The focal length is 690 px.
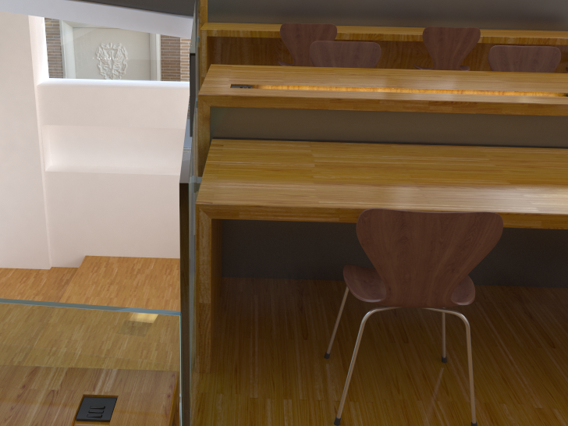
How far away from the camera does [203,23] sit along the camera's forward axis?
537cm

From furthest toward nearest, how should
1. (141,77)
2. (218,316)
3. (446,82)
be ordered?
(141,77) → (446,82) → (218,316)

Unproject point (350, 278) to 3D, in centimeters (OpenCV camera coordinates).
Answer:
(20, 20, 213)

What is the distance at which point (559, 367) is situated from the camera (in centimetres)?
245

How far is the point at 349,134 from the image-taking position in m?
2.82

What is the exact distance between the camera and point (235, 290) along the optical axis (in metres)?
2.86

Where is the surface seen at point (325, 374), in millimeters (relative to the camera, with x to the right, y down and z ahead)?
(138, 541, 2329)

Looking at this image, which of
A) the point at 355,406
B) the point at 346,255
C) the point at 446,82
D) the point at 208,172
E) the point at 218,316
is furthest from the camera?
the point at 446,82

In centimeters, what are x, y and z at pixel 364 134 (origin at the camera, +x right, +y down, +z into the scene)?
(32, -32, 282)

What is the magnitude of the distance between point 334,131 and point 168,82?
1041 centimetres

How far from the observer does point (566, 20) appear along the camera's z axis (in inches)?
215

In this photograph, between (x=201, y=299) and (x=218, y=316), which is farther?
(x=218, y=316)

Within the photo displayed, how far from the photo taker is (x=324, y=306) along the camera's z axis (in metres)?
2.78

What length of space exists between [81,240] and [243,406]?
12056 millimetres

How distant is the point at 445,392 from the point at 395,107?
112cm

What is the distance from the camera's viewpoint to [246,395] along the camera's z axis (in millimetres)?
2197

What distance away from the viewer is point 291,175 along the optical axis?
2373 mm

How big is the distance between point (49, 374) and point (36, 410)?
0.51 feet

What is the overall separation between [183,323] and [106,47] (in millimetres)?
11499

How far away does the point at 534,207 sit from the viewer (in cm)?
217

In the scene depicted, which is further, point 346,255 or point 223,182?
point 346,255

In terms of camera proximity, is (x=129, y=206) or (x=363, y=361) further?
(x=129, y=206)

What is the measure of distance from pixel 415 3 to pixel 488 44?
657mm
